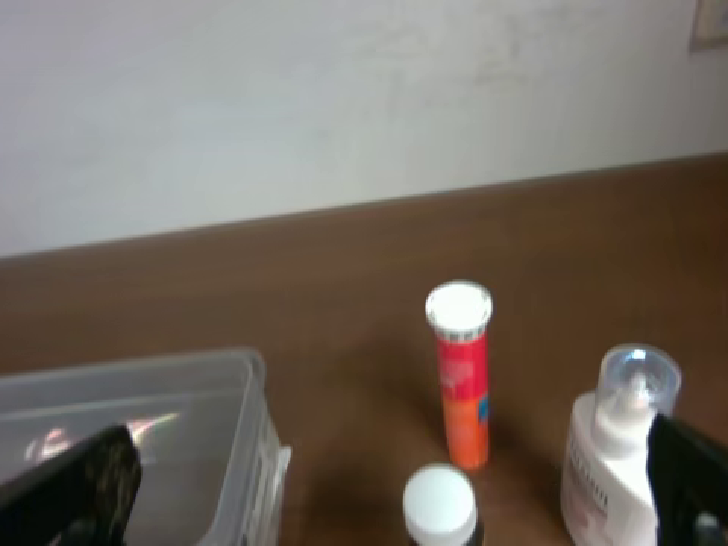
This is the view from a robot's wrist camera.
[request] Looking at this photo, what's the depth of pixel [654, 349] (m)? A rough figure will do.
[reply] 0.37 meters
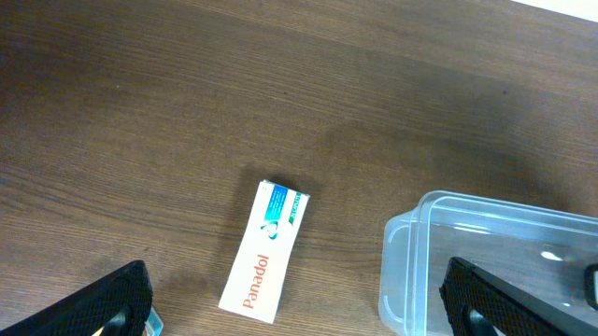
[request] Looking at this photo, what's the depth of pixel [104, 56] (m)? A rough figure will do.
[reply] 0.34 meters
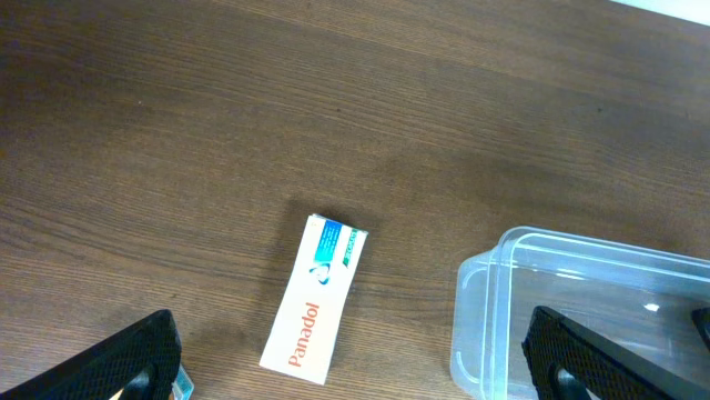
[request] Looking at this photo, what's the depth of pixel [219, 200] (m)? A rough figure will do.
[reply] 0.32 meters
